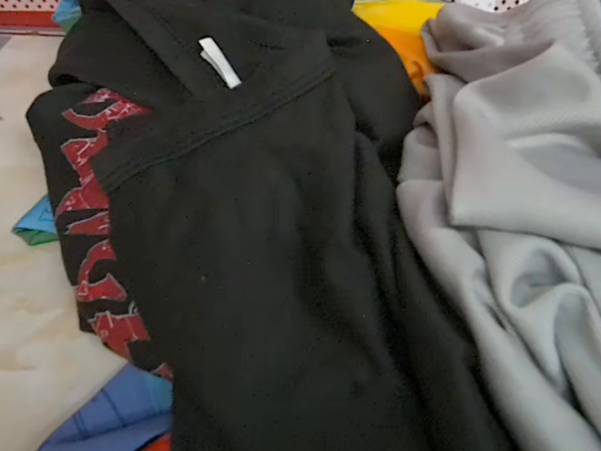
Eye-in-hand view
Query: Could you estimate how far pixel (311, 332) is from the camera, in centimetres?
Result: 19.3 cm, roughly.
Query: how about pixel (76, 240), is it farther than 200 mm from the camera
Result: Yes
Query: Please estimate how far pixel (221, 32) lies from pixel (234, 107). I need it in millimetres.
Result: roughly 58 mm
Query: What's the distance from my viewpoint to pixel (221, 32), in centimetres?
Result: 28.0 cm.
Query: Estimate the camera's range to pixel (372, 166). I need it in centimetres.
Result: Roughly 21.6 cm from the viewpoint.
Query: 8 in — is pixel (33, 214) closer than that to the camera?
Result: No
